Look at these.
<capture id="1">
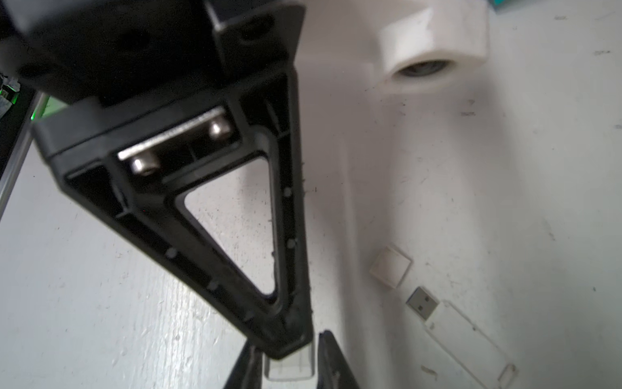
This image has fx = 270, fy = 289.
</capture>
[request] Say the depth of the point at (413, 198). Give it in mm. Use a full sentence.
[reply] From the lens, the point at (413, 198) is about 183 mm away.
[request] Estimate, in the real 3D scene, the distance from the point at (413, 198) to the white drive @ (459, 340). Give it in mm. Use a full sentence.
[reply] The segment joining the point at (413, 198) and the white drive @ (459, 340) has a length of 77 mm.
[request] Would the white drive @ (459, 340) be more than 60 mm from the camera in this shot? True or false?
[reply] True.
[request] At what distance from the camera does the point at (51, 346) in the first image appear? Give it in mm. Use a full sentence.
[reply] Looking through the camera, the point at (51, 346) in the first image is about 153 mm away.
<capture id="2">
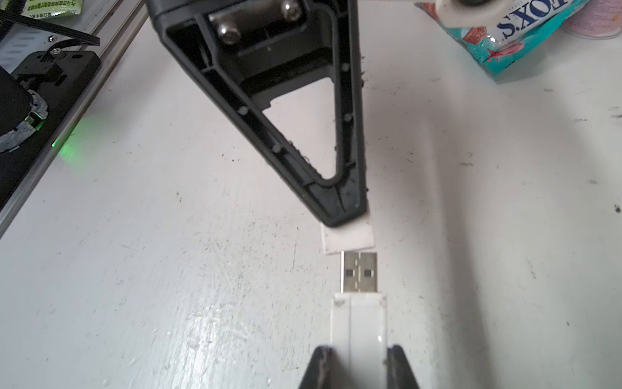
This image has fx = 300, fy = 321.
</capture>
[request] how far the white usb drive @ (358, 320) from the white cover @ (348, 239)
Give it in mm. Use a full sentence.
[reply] From the white usb drive @ (358, 320) to the white cover @ (348, 239) it is 24 mm.
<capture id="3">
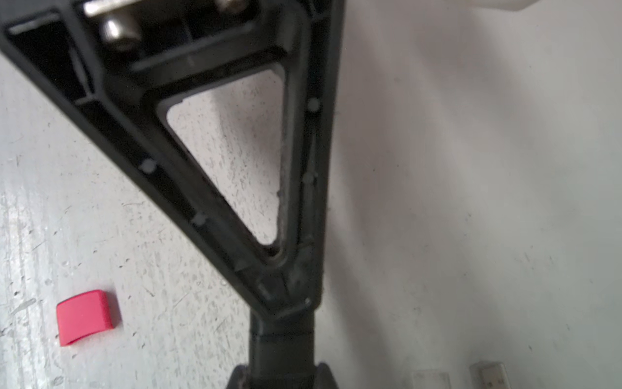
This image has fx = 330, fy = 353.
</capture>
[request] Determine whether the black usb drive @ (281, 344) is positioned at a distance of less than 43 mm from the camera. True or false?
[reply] False.
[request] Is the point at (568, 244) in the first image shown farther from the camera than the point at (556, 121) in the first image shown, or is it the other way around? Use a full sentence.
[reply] Looking at the point at (568, 244) in the first image shown and the point at (556, 121) in the first image shown, the one further back is the point at (556, 121) in the first image shown.
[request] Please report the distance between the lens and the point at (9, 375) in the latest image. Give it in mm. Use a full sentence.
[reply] The point at (9, 375) in the latest image appears at a camera distance of 125 mm.
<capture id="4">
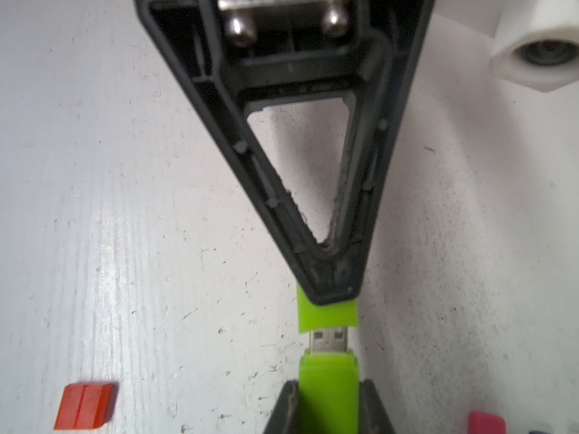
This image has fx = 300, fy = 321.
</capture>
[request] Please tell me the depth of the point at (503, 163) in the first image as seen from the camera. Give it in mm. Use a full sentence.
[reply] In camera coordinates, the point at (503, 163) in the first image has a depth of 190 mm.
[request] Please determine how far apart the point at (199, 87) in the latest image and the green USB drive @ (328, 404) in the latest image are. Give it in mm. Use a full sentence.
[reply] The 3D distance between the point at (199, 87) in the latest image and the green USB drive @ (328, 404) in the latest image comes to 86 mm.
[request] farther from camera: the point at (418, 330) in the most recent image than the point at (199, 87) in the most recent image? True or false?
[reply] True.
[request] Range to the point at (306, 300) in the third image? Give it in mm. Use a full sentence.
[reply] The point at (306, 300) in the third image has a depth from the camera of 83 mm.
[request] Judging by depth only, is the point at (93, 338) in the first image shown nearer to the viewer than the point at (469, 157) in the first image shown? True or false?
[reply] True.
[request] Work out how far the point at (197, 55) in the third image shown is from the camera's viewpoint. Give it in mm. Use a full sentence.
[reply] The camera sees the point at (197, 55) in the third image shown at a depth of 63 mm.
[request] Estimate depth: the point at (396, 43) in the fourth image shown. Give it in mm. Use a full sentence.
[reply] The scene depth at the point at (396, 43) in the fourth image shown is 69 mm.
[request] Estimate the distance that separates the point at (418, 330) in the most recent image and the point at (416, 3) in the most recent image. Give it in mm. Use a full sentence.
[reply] Taking depth into account, the point at (418, 330) in the most recent image and the point at (416, 3) in the most recent image are 158 mm apart.
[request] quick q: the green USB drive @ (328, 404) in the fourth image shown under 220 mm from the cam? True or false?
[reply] True.
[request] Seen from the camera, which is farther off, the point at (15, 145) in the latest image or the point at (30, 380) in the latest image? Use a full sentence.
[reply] Measured from the camera, the farther of the point at (15, 145) in the latest image and the point at (30, 380) in the latest image is the point at (15, 145) in the latest image.
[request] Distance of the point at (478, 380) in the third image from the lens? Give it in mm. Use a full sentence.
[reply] The range from the camera to the point at (478, 380) in the third image is 170 mm.
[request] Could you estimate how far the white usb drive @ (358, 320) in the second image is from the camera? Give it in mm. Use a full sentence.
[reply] The picture puts the white usb drive @ (358, 320) in the second image at a depth of 94 mm.
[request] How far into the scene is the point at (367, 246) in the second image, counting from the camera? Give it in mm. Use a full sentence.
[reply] Along the camera's viewing axis, the point at (367, 246) in the second image is 102 mm out.
